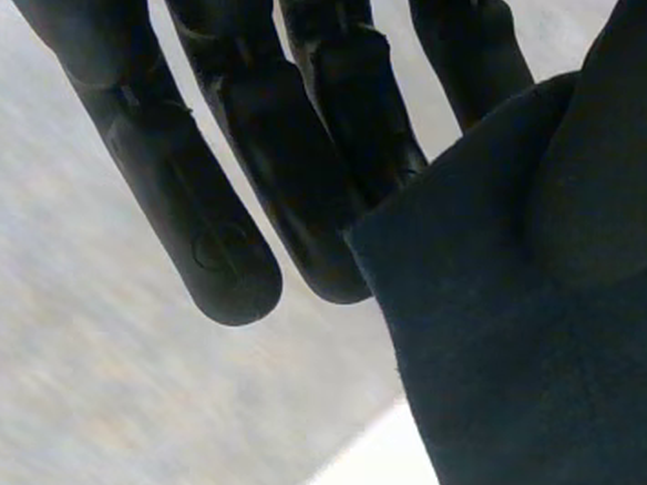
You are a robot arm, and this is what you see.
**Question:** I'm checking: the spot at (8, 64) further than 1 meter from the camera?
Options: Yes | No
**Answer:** No

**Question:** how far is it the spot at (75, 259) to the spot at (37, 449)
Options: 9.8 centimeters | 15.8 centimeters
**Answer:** 15.8 centimeters

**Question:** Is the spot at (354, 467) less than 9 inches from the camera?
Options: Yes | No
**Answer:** No

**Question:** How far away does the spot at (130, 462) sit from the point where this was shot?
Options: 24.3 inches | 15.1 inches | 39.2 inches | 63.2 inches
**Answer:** 24.3 inches

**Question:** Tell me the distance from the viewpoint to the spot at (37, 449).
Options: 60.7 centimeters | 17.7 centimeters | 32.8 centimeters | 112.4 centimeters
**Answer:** 60.7 centimeters

